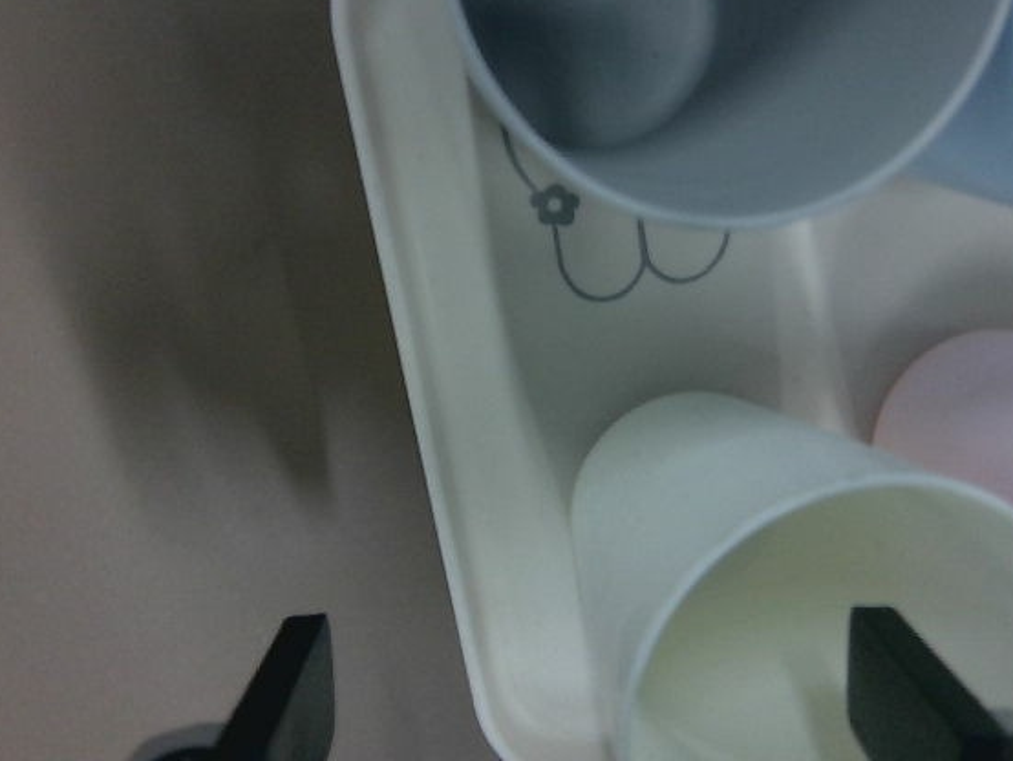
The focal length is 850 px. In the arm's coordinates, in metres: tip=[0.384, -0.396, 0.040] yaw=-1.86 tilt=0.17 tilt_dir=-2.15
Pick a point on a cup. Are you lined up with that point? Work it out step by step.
Cup: pixel (719, 55)
Going straight down, the gripper lands at: (584, 629)
Gap right in the picture ≈ 0.036 m
Gap up in the picture ≈ 0.109 m
Picture right, in the arm's axes = (cos(yaw), sin(yaw)) = (cos(-1.86), sin(-1.86)) = (-0.285, -0.958)
Picture up, in the arm's axes = (-sin(yaw), cos(yaw)) = (0.958, -0.285)
Move = gap right * picture right + gap up * picture up = 0.036 * (-0.285, -0.958) + 0.109 * (0.958, -0.285) = (0.094, -0.066) m
Goal = tip + move = (0.384, -0.396) + (0.094, -0.066) = (0.478, -0.462) m
Length of the move = sqrt(0.094^2 + (-0.066)^2) = 0.115 m
Lined up (within 0.02 m)? 0.115 >= 0.02, so no
